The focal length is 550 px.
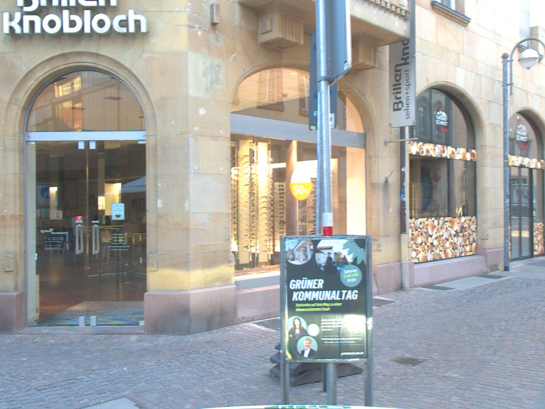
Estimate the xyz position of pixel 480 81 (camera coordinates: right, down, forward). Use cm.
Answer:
(450, -252, 1184)

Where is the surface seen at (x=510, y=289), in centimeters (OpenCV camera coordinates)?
(421, 143, 970)

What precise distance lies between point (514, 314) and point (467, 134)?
19.2ft

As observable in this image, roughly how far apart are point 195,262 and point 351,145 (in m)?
3.66

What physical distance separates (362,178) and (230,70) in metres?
3.46

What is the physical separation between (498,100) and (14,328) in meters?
10.8

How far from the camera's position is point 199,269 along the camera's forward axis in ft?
21.4

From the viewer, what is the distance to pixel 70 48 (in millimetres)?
6473

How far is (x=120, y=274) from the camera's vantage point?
12.3 m

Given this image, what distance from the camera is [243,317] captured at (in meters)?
6.93

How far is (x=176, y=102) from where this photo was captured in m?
6.41

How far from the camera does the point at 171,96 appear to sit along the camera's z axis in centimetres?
645

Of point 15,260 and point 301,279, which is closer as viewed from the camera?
point 301,279

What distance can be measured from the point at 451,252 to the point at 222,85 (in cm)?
665

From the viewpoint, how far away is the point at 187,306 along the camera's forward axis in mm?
6425

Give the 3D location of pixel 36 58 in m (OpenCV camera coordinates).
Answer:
(-2.77, -1.63, 6.47)

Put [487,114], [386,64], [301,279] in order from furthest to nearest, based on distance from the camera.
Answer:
1. [487,114]
2. [386,64]
3. [301,279]

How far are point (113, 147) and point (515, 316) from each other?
49.4ft

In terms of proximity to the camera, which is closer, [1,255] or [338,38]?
[338,38]

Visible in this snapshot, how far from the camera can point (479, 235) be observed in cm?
1212

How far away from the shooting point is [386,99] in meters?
9.32

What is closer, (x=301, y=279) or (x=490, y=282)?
(x=301, y=279)

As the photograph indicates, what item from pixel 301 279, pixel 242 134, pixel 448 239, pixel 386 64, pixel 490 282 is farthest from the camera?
pixel 448 239
